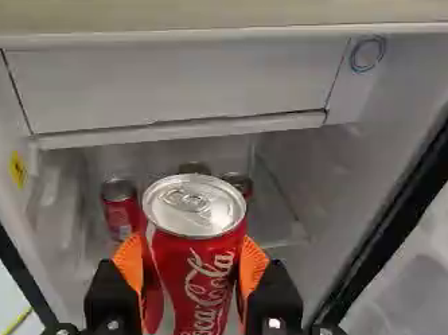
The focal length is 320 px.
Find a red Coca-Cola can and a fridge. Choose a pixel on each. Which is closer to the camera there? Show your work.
Red Coca-Cola can: pixel (195, 210), depth ≈ 15.0 cm
Fridge: pixel (413, 121), depth ≈ 32.8 cm
Comparison: 15.0 < 32.8
Closer to the camera: red Coca-Cola can
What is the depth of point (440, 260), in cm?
28.3
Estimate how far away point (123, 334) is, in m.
0.124
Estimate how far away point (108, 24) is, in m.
0.198
